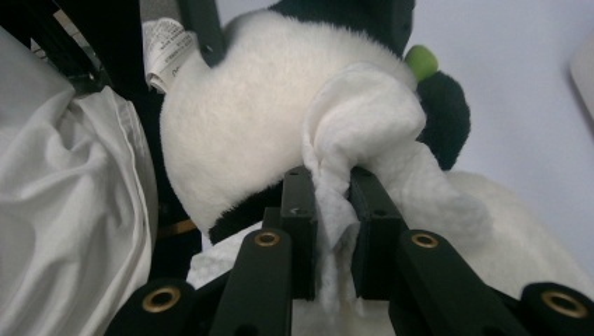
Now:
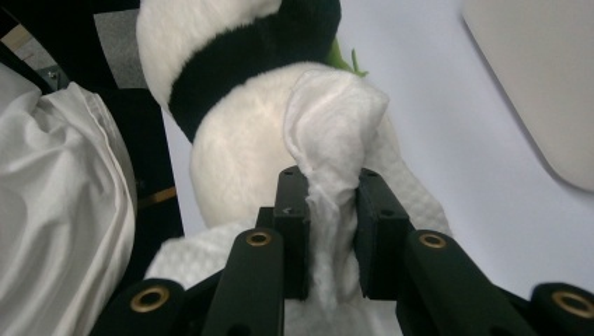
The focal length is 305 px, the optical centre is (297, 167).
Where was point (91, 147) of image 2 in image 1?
[115, 169]
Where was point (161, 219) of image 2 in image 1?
[179, 257]
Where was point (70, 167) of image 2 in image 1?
[89, 195]
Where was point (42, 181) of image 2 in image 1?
[56, 209]
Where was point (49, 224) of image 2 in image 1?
[56, 262]
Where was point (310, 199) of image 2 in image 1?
moved
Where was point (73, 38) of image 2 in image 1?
[115, 33]
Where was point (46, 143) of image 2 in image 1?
[68, 162]
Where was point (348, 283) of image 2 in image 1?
moved
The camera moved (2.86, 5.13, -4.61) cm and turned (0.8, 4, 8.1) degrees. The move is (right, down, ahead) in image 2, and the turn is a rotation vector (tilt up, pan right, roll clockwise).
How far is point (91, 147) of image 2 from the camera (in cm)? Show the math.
In image 1: (115, 169)
Lens distortion: small
Without the rotation = (115, 169) rotated by (-0.8, -4, -8.1) degrees = (87, 202)
Disparity in y = 202 − 147 = 55 px
Pixels from centre = 202 − 167 = 35 px
Depth = (focal length × move down − pixels from centre × move ahead) / disparity = (305 × 5.13 − 35 × (-4.61)) / 55 = (1564.65 − (-161.35)) / 55 = 1726 / 55 = 31.4 cm
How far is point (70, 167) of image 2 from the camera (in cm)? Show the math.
In image 1: (89, 195)
Lens distortion: small
Without the rotation = (89, 195) rotated by (-0.8, -4, -8.1) degrees = (63, 233)
Disparity in y = 233 − 167 = 66 px
Pixels from centre = 233 − 167 = 66 px
Depth = (focal length × move down − pixels from centre × move ahead) / disparity = (305 × 5.13 − 66 × (-4.61)) / 66 = (1564.65 − (-304.26)) / 66 = 1868.91 / 66 = 28.3 cm
